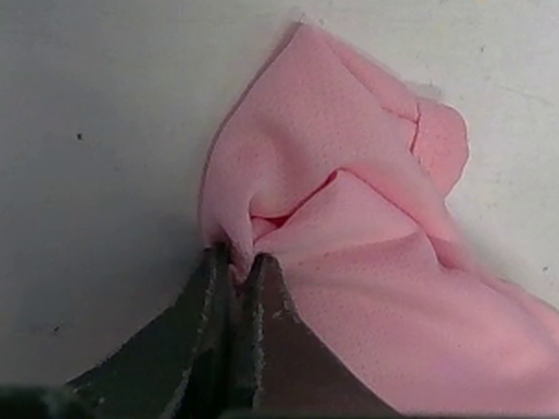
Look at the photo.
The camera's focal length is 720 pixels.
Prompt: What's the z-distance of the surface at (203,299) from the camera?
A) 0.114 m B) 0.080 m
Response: A

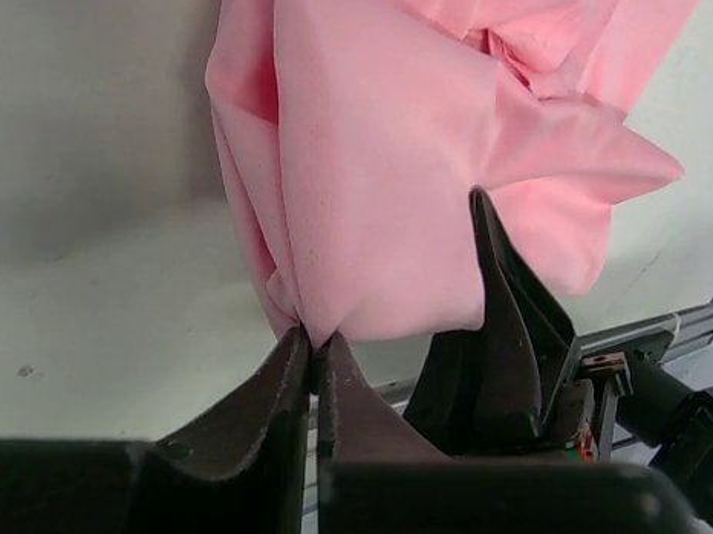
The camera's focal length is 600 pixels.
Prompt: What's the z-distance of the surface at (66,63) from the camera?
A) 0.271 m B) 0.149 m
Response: B

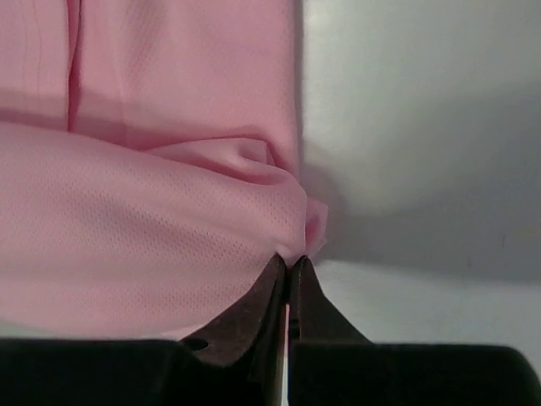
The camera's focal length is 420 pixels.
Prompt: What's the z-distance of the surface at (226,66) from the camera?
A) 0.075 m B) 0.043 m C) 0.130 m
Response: C

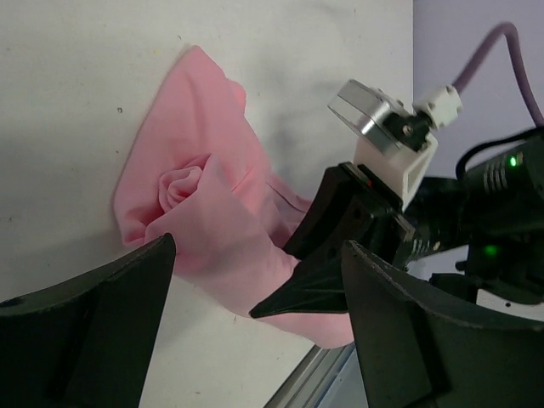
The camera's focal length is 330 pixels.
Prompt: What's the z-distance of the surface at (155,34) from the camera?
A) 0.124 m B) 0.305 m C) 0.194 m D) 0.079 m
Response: C

